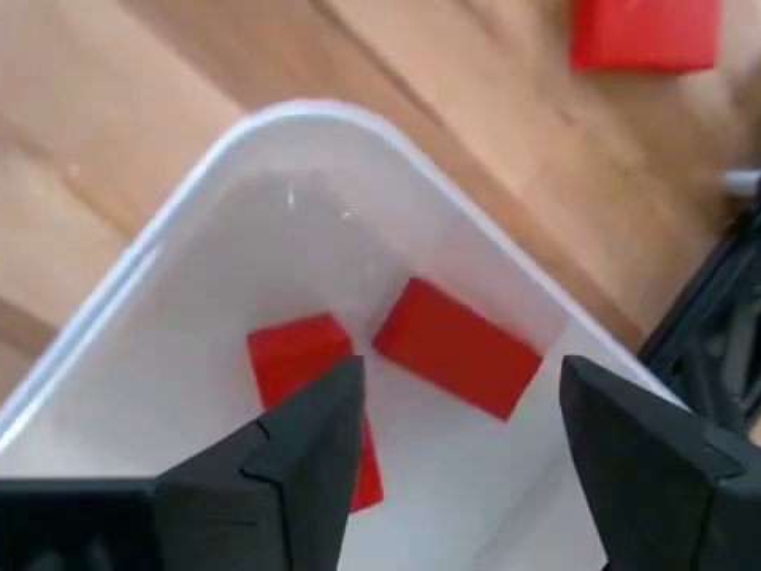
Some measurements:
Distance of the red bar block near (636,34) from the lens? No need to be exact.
Approximately 19 centimetres.
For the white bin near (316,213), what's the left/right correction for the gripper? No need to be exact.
5 centimetres left.
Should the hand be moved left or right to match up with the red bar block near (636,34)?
Right.
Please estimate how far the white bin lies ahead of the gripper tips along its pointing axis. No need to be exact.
Approximately 8 centimetres.
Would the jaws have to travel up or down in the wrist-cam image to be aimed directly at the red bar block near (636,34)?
Up.
